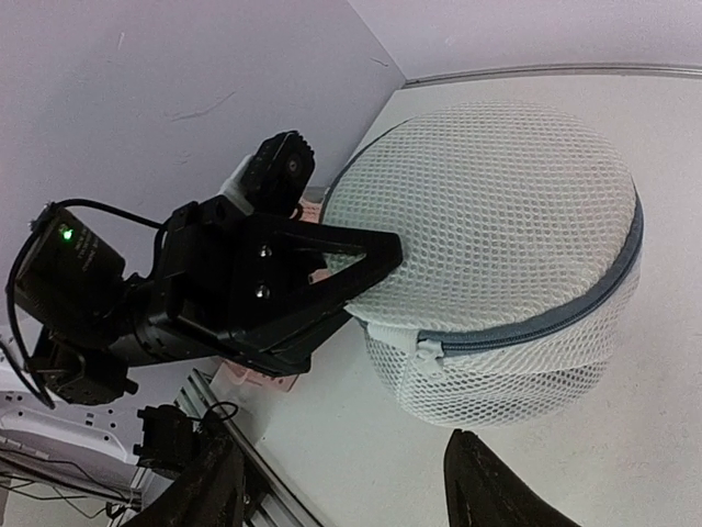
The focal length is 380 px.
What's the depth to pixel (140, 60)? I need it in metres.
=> Approximately 0.46 m.
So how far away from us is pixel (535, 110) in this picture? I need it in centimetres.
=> Roughly 18 cm.
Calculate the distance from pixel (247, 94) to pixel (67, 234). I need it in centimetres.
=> 49 cm or so.
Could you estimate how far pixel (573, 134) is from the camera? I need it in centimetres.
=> Pixel (573, 134) sits about 16 cm away.
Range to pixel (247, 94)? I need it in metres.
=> 0.58 m from the camera.
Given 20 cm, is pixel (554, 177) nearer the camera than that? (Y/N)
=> Y.
